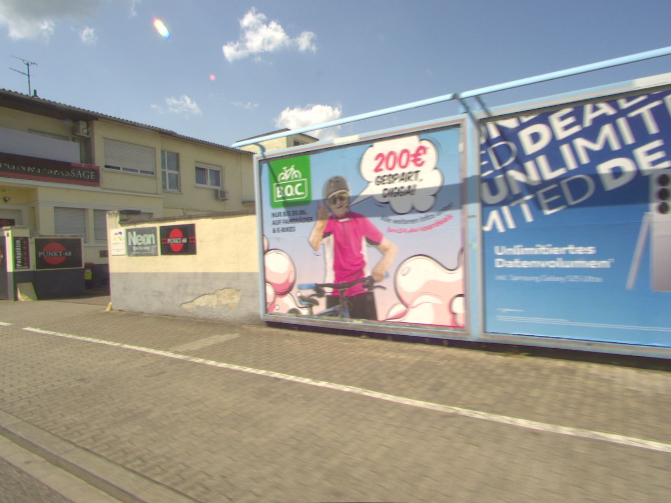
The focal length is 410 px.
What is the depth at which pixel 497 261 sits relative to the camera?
5088 mm

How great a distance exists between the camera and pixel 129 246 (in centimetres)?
982

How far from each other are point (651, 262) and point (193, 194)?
22775 millimetres

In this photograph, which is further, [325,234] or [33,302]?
[33,302]

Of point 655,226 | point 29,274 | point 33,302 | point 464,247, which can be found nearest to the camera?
point 655,226

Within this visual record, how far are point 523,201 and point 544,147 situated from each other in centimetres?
64

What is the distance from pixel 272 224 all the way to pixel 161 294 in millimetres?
3654

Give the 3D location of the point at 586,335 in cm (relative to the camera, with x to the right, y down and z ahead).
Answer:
(289, 93, 458)

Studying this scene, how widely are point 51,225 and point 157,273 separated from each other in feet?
35.7

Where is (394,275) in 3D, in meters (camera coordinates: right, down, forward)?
(0.86, 0.33, 5.94)

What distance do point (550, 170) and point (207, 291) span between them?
644 centimetres

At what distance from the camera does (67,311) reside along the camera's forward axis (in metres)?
10.5

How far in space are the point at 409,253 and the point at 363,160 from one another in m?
1.50

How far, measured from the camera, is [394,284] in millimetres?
5926

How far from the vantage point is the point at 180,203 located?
23.0 meters

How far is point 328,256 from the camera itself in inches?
259

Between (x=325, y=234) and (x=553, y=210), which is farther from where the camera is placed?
(x=325, y=234)

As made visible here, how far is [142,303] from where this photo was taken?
9635 mm

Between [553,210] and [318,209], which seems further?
[318,209]

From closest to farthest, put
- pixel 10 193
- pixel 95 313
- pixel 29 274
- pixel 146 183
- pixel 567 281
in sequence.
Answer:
pixel 567 281, pixel 95 313, pixel 29 274, pixel 10 193, pixel 146 183

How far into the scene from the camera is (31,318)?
967 cm

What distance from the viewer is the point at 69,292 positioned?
49.5 ft

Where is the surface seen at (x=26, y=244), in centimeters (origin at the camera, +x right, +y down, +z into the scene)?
(-1002, -20, 1391)
